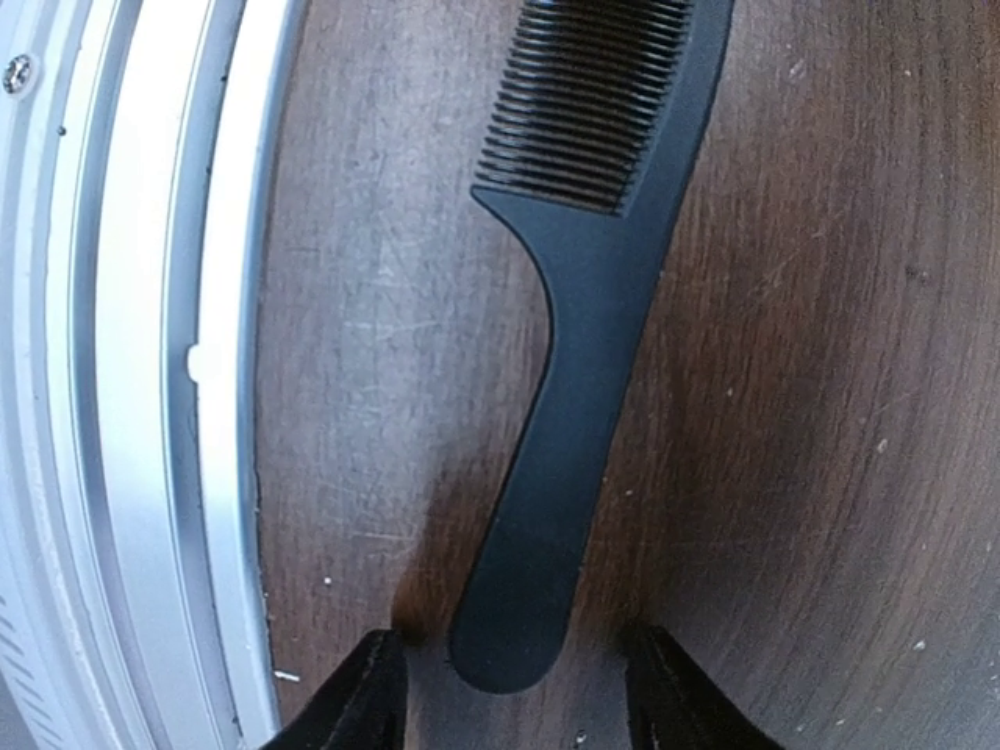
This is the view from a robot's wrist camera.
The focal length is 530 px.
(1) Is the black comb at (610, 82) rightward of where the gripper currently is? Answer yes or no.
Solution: Yes.
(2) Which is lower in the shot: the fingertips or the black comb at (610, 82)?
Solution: The fingertips.
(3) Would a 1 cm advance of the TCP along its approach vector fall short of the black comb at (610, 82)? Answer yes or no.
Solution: Yes.
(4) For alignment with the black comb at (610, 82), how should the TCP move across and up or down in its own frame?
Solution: 1.5 cm to the right, 9.9 cm up.
